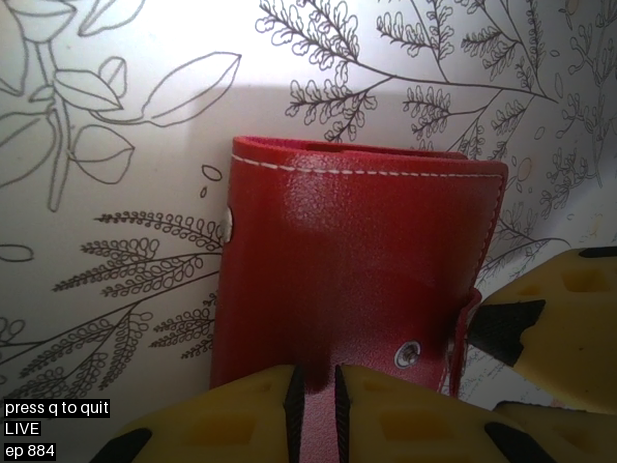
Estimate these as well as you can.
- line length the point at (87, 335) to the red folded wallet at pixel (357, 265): 0.052 metres
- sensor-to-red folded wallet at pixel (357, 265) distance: 0.081 metres
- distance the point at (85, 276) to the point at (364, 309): 0.055 metres
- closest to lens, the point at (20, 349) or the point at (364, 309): the point at (20, 349)
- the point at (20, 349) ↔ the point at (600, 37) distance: 0.200 metres
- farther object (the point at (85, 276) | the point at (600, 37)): the point at (600, 37)
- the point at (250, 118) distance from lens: 0.079 metres
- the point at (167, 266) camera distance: 0.078 metres
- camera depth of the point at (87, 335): 0.073 metres
